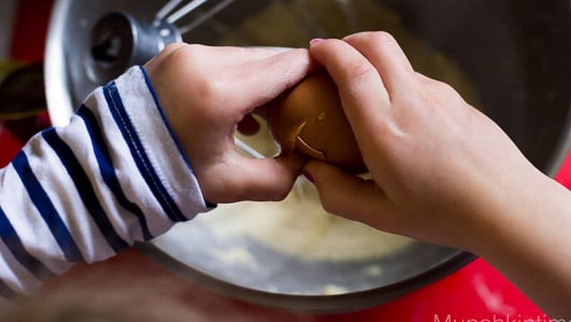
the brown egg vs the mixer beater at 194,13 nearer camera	brown egg
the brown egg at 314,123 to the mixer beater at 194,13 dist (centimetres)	20.1
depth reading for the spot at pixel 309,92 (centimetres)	43.2
